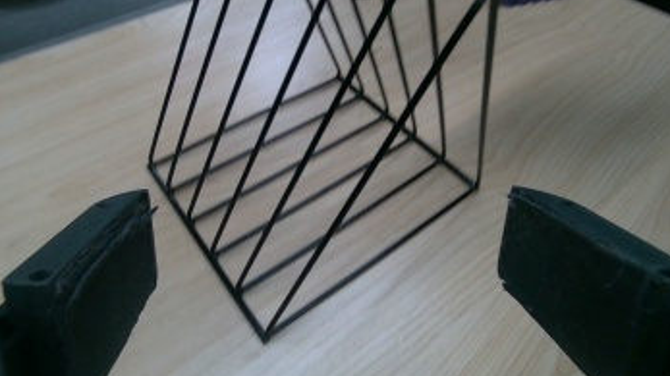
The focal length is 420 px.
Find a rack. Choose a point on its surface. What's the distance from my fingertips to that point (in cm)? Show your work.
Where the fingertips would meet: at (322, 209), depth: about 11.2 cm
Rack: at (327, 174), depth: about 31.3 cm
Ahead = object depth - fingertip depth = 31.3 - 11.2 = 20.1 cm
Right of the fingertips: about 2.3 cm
Down from the fingertips: about -1.4 cm
Distance = sqrt(ahead^2 + right^2 + down^2) = sqrt(20.1^2 + 2.3^2 + (-1.4)^2) = 20.3 cm
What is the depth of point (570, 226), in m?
0.07
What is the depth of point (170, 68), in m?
0.39
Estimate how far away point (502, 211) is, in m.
0.30
